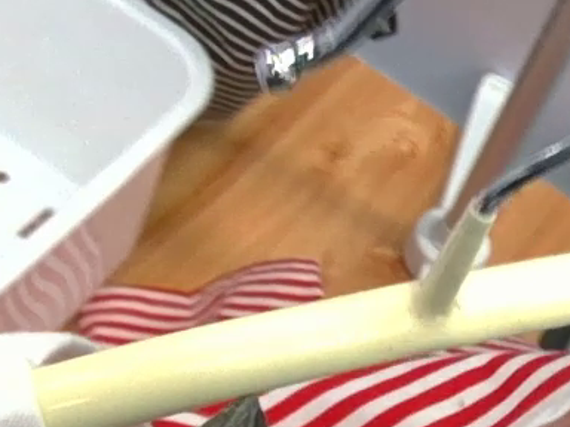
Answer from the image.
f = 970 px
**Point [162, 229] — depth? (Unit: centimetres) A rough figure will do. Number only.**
66

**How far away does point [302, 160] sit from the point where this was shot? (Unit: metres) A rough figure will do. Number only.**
0.73

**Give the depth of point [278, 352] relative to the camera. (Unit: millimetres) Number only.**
168

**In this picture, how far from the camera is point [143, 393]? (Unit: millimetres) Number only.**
162

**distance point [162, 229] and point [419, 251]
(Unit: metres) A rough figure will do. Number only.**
0.17

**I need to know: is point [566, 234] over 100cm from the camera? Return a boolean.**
False

